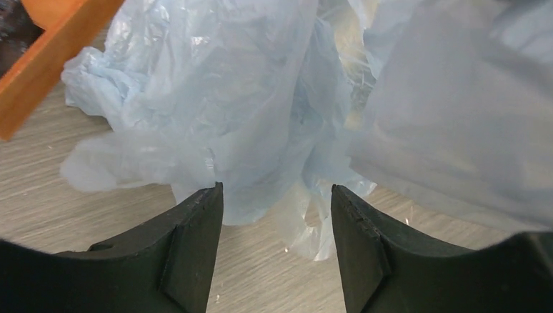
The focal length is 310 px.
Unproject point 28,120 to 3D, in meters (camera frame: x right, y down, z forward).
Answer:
(-0.217, -0.032, 0.271)

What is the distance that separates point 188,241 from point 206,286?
32mm

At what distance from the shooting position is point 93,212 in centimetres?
26.7

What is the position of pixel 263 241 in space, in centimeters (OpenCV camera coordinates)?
(-1.3, 8.5, 30.7)

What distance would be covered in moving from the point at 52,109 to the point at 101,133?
4.6 cm

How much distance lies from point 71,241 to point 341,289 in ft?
0.833

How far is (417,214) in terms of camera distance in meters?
0.379

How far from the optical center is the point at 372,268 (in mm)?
81

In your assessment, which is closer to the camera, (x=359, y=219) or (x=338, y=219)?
(x=359, y=219)

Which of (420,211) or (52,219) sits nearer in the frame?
(52,219)

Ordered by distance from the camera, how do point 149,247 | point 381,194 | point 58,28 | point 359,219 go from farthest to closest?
point 381,194 → point 58,28 → point 359,219 → point 149,247

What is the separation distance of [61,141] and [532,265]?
1.074 ft

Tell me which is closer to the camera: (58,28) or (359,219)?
(359,219)

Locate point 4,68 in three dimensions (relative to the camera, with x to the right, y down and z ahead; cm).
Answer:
(-20.6, -6.7, 23.5)

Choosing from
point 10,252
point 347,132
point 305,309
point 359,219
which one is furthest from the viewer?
point 305,309

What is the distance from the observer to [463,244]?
389 mm

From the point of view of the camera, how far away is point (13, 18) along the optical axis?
0.229 metres

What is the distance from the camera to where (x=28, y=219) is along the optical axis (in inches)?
9.87

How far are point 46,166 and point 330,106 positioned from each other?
10.03 inches

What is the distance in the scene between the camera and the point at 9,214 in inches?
9.75

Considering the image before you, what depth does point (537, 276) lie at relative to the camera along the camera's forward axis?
0.033m

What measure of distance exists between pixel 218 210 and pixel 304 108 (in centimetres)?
6.2

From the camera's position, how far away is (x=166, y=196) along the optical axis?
0.290m
